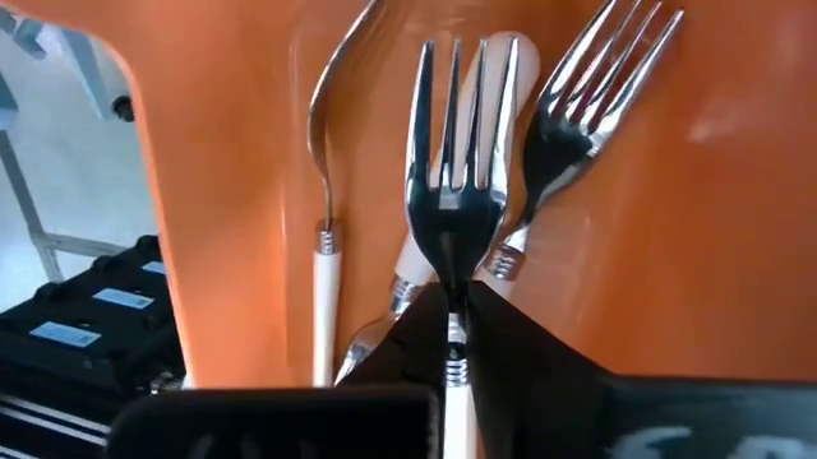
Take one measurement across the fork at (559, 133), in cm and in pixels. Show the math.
Actual span ~ 2.2 cm
Endpoints: (533, 117), (596, 156)
Span in pixels = sqrt((596 - 533)**2 + (156 - 117)**2) = 74 px
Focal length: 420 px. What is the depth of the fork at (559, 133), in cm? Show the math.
Depth = focal length * actual span / span in pixels = 420 * 2.2 / 74 = 12.5 cm
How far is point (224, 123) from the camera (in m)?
0.116
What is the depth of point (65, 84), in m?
1.091
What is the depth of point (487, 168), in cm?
10.8
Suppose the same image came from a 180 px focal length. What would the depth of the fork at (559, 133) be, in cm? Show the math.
Depth = focal length * actual span / span in pixels = 180 * 2.2 / 74 = 5.4 cm
